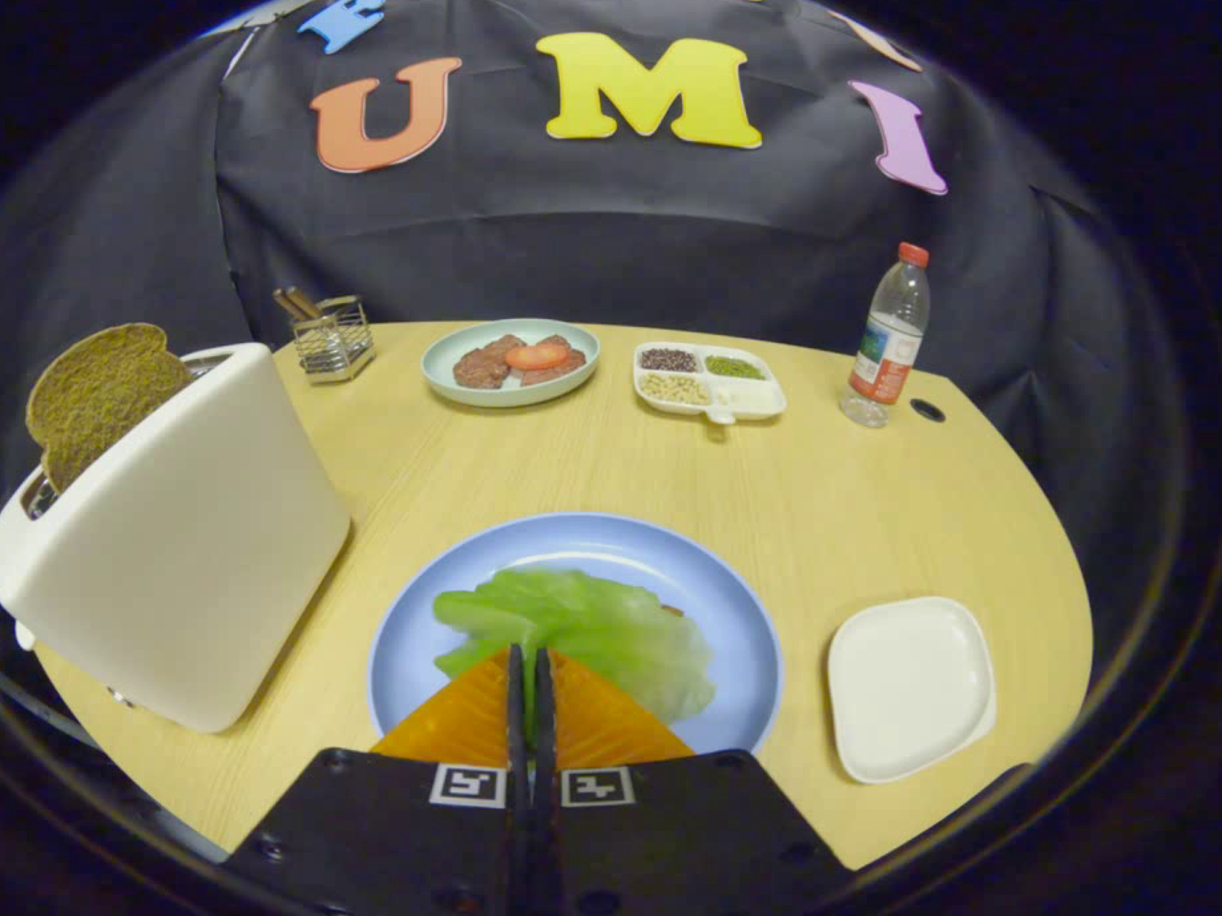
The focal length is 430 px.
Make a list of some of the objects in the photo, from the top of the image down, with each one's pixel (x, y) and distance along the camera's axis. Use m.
1. metal wire basket: [334, 346]; 0.466 m
2. tomato slice: [545, 355]; 0.476 m
3. light green plate: [436, 363]; 0.499 m
4. brown meat patty: [486, 367]; 0.485 m
5. white divided tray: [732, 399]; 0.406 m
6. blue plate: [745, 668]; 0.178 m

